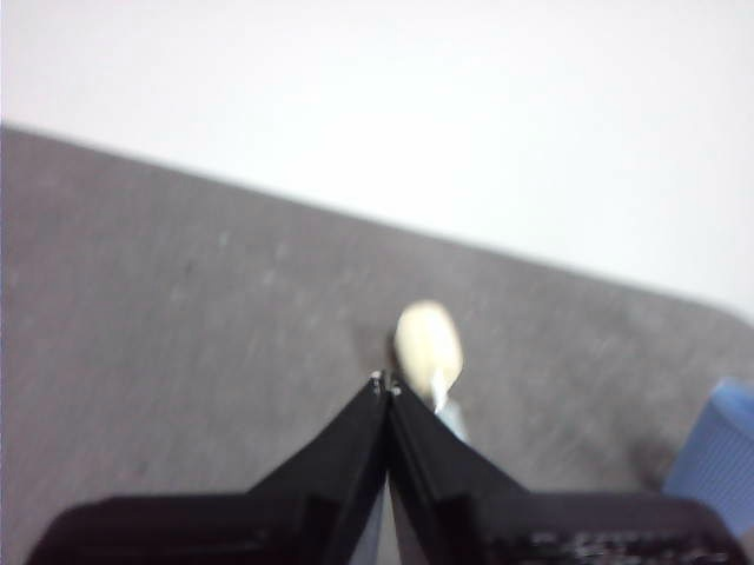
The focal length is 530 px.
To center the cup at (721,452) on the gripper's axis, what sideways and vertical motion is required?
Right 24.7 centimetres and down 18.3 centimetres
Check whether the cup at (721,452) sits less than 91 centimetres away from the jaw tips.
Yes
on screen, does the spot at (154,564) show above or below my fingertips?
Below
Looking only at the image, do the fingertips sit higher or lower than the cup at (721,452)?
Higher
